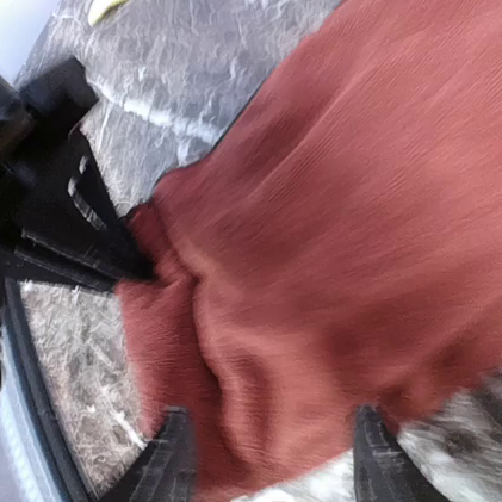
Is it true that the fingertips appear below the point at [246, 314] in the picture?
Yes.
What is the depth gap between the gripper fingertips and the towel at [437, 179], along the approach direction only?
Roughly 5.6 cm ahead of the tips.
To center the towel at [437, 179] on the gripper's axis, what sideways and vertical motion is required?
It's 5.3 cm to the right and 4.4 cm up in the gripper's frame.
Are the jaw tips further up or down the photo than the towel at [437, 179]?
In the photo, the jaw tips appear further down.
